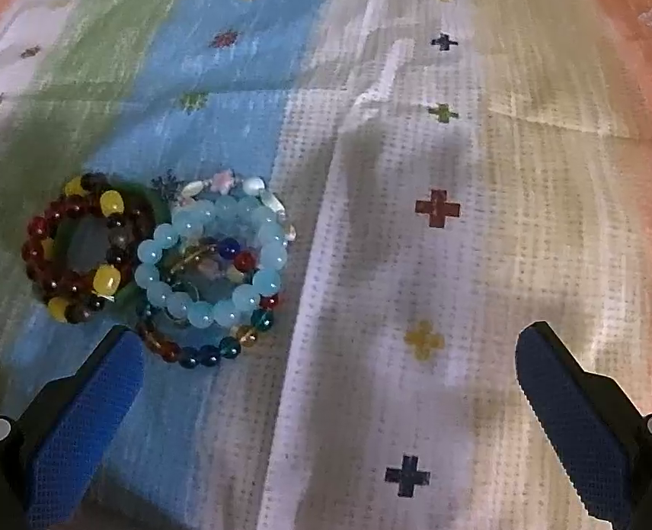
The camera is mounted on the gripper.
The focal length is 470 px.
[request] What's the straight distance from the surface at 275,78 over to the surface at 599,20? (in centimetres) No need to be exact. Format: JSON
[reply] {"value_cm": 23}
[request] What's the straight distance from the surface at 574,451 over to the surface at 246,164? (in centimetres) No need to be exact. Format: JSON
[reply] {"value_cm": 20}
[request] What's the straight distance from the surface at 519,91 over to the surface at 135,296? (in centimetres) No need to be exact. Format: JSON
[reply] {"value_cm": 23}
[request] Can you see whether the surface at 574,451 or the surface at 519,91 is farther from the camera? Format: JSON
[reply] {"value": "surface at 519,91"}
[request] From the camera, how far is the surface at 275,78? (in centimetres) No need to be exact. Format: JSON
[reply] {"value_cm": 25}
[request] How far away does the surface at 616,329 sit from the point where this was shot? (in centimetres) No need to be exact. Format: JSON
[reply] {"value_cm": 18}
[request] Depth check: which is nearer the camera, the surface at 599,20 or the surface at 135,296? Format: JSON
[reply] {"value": "surface at 135,296"}
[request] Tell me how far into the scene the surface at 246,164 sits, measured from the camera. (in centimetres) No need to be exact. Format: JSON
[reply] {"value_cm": 23}
